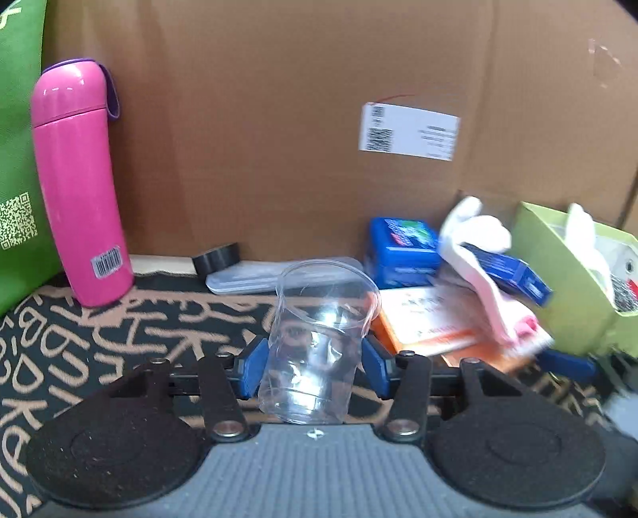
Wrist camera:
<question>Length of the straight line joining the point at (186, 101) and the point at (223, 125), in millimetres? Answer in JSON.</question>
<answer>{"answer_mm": 35}</answer>
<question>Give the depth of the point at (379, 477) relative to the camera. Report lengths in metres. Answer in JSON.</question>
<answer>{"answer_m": 0.045}</answer>
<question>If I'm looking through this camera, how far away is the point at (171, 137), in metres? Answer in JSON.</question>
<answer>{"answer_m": 0.190}</answer>
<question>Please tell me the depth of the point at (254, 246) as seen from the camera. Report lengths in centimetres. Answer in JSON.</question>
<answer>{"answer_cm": 25.5}</answer>
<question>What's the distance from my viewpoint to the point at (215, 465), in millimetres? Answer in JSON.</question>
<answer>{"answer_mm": 47}</answer>
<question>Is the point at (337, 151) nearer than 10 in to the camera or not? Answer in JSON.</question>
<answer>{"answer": true}</answer>
